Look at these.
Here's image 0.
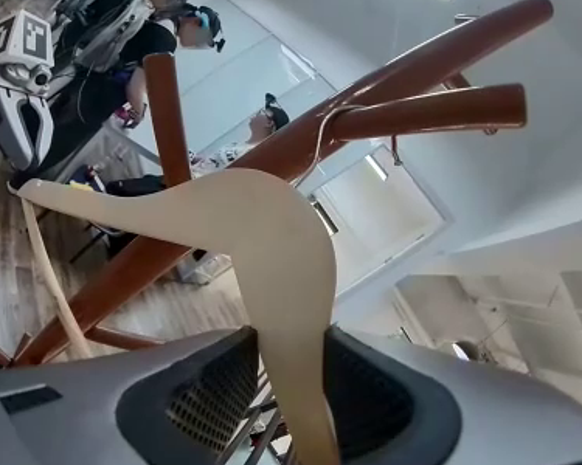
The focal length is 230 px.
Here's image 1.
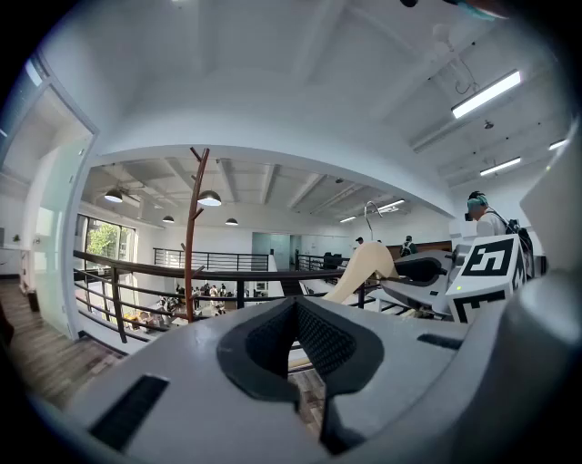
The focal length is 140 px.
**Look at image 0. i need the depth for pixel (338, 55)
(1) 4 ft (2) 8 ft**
2

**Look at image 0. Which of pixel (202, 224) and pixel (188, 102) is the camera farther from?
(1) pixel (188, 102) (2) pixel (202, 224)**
1

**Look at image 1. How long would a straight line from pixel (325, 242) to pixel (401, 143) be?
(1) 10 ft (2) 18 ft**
2

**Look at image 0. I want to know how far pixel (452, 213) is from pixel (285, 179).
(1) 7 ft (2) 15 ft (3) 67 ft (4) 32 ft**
1

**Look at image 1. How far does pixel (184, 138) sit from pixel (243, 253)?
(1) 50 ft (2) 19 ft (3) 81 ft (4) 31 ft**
2

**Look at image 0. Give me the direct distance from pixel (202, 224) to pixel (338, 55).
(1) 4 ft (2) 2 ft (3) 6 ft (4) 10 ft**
4

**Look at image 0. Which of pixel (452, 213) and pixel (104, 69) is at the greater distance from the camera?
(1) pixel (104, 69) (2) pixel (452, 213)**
2

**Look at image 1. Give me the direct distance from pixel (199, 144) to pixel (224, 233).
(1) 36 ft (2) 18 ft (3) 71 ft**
2

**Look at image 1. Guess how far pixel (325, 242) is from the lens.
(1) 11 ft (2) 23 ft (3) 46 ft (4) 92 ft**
2

